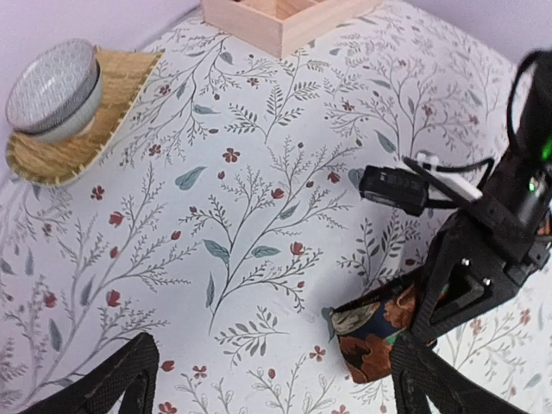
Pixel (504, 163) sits 17.7 cm from the camera.
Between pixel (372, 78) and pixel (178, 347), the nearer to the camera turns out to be pixel (178, 347).
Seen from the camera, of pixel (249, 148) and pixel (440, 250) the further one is pixel (249, 148).
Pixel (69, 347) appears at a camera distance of 19.6 cm.
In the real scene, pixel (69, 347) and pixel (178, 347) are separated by 10.8 cm, point to point.
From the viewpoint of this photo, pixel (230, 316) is 21.8 cm away.
